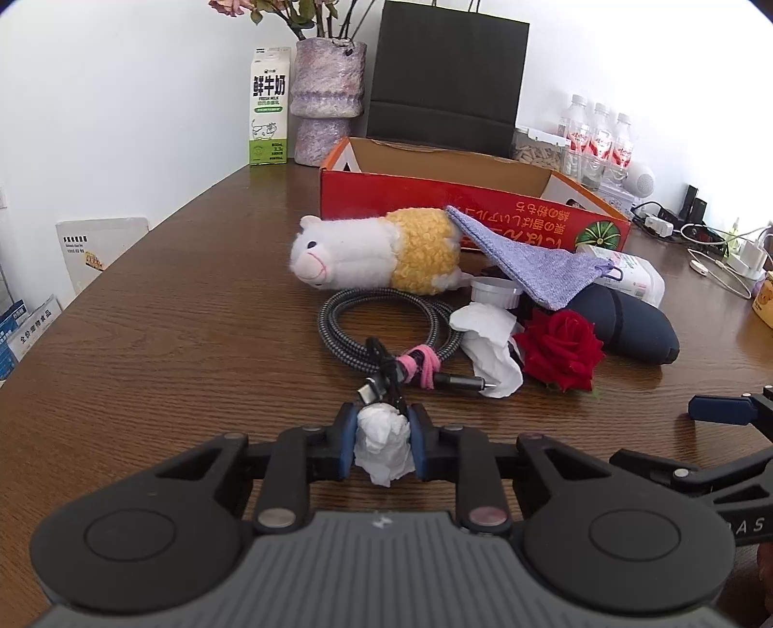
- Does the plush toy measure wider than 2 centimeters across? (Y/N)
- Y
- What's farther from the viewpoint: the crumpled white paper ball or the white tissue? Reply in plain English.
- Out of the crumpled white paper ball and the white tissue, the one further from the camera is the white tissue.
- What's the real length of the plush toy, longest dimension in centimeters? Reply in plain English.
- From one end to the other, the plush toy is roughly 11.4 centimeters.
- Next, the distance between the white tissue near (488,343) and the dark blue pouch near (623,324). Measure in centimeters. Reply in plain English.
- From the white tissue to the dark blue pouch it is 12.1 centimeters.
- For my depth test, please say which of the black paper bag and the dark blue pouch is the farther object. Reply in plain English.
- Looking at the black paper bag and the dark blue pouch, the one further back is the black paper bag.
- Depth of the milk carton from the viewer in centimeters? Reply in plain English.
- Along the camera's viewing axis, the milk carton is 54.4 centimeters out.
